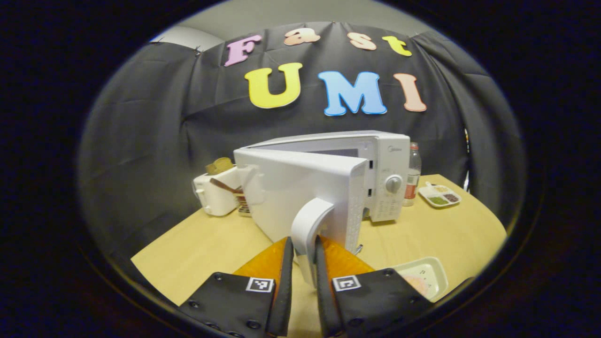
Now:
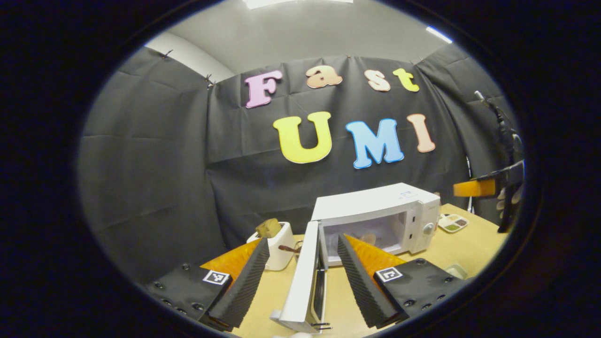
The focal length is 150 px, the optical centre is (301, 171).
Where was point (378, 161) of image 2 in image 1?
[354, 111]
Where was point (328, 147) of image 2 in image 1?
[297, 92]
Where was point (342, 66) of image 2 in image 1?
[324, 29]
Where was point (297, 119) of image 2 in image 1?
[268, 70]
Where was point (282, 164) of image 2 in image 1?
[251, 111]
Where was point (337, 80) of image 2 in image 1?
[315, 38]
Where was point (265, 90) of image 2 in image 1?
[243, 50]
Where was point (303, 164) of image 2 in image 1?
[269, 109]
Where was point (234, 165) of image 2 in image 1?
[207, 116]
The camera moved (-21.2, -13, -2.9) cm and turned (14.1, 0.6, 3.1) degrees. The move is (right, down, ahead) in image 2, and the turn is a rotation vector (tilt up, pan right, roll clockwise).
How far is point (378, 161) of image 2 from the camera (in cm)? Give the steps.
Same point in image 1: (354, 111)
Lens distortion: too large to triangulate
Depth by eye ≈ 84.0 cm
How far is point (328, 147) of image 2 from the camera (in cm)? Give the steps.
Same point in image 1: (297, 92)
Lens distortion: too large to triangulate
Depth by eye ≈ 87.1 cm
